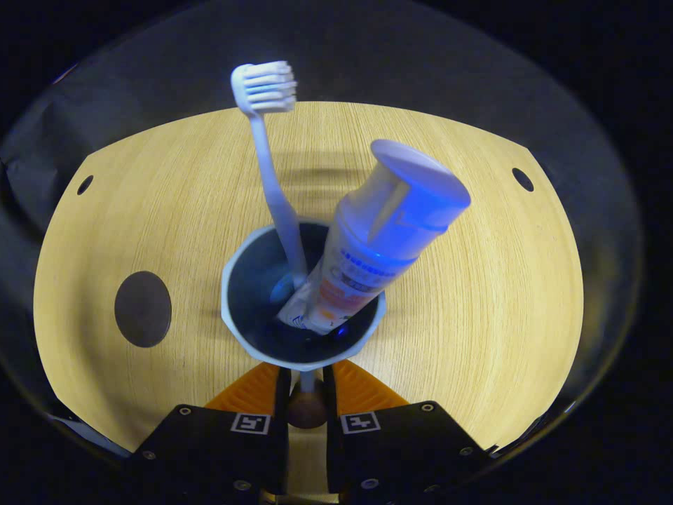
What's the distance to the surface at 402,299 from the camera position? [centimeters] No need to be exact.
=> About 20cm.
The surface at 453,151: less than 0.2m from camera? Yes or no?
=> No.
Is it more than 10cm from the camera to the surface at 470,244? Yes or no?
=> Yes.
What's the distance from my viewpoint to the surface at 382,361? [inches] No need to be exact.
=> About 7in.
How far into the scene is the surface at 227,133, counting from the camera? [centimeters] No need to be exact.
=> About 26cm.
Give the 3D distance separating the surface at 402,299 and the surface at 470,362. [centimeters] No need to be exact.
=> About 12cm.
